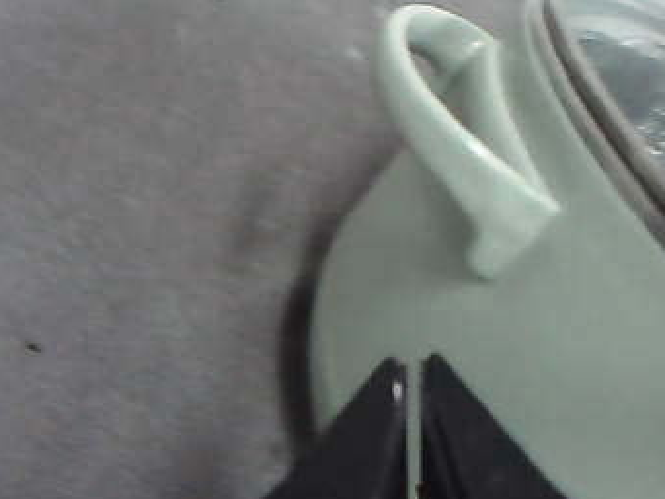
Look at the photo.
Between pixel (400, 381) and pixel (484, 153), the one more in the foreground is pixel (400, 381).
The distance between the camera and the steamer at (595, 345) comes out to 17.8 cm.
Pixel (166, 361) appears at a camera distance of 27.7 cm.
The camera is separated from pixel (334, 466) by 9.7 cm.
Pixel (38, 422) appears at a camera distance of 24.4 cm.
The distance from pixel (334, 466) to the steamer at (595, 345) is 9.7 cm.
The distance between the lens and pixel (328, 197) is 37.8 cm.
Along the camera's viewing axis, pixel (531, 322) is 18.9 cm out.
